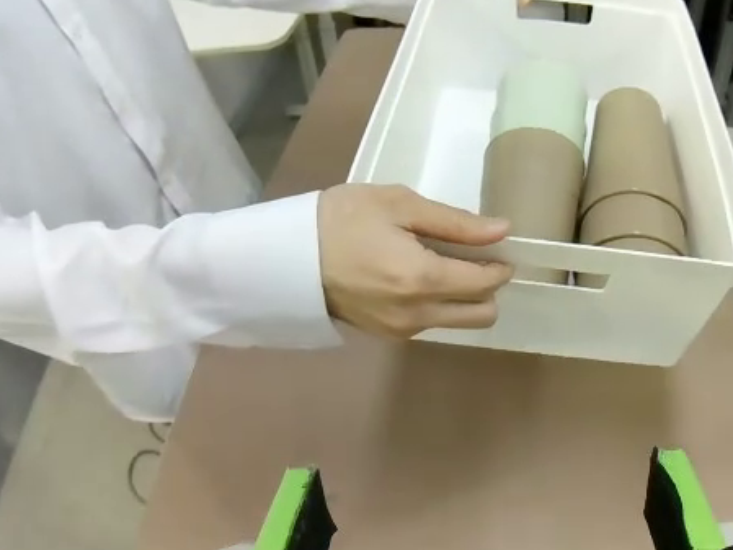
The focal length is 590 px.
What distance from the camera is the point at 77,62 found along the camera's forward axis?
18.54 inches

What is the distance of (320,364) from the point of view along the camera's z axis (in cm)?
62.0

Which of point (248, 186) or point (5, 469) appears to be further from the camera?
point (5, 469)

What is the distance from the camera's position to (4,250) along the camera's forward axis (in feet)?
1.14

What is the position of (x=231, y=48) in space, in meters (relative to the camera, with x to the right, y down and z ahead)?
(-0.281, -0.458, 1.125)

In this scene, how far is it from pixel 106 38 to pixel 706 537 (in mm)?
579

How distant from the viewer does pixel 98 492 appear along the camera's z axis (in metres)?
1.50

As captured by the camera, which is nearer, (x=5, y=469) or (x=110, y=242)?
(x=110, y=242)

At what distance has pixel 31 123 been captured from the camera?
442 mm

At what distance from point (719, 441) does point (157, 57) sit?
0.69 meters

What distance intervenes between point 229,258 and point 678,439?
0.45 m

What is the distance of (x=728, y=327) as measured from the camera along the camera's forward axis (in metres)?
0.56

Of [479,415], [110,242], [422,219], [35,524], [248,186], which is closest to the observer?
[422,219]

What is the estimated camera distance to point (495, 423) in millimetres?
546

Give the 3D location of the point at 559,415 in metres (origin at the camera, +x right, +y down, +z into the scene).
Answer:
(0.185, 0.136, 0.540)

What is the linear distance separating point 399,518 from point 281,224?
32.3cm

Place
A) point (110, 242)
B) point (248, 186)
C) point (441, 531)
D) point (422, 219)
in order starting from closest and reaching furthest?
point (422, 219) < point (110, 242) < point (441, 531) < point (248, 186)

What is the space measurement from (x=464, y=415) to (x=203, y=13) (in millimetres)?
1127

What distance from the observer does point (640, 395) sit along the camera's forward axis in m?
0.54

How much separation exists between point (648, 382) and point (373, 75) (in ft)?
2.16

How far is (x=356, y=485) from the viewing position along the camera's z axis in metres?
0.53

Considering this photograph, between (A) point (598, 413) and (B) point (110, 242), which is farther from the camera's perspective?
(A) point (598, 413)

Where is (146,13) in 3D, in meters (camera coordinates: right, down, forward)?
(-0.231, -0.267, 0.542)
